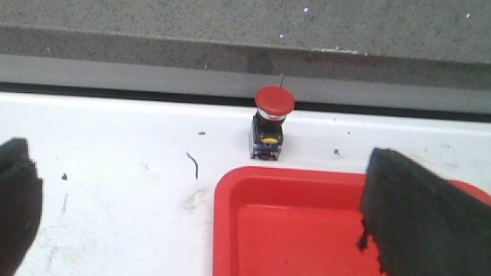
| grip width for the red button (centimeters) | 3.8 |
